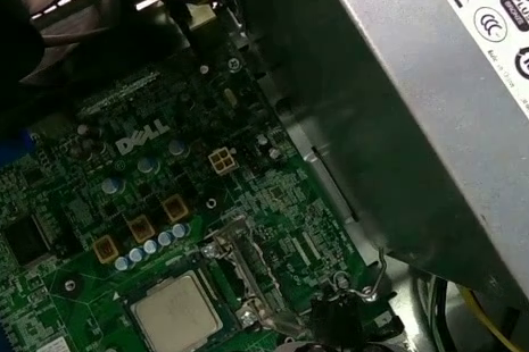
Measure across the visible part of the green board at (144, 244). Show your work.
True size: about 15.9 cm
Edges: (0, 319), (303, 163)
Apparent size = sqrt((303 - 0)^2 + (319 - 163)^2) = 341 px
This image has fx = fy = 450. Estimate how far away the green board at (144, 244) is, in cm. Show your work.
Depth = focal length * true size / apparent size = 450 * 15.9 / 341 = 21.0 cm
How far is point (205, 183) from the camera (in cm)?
22.2
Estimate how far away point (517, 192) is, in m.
0.085
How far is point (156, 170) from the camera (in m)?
0.222
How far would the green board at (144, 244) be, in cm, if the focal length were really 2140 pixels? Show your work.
Depth = focal length * true size / apparent size = 2140 * 15.9 / 341 = 99.8 cm
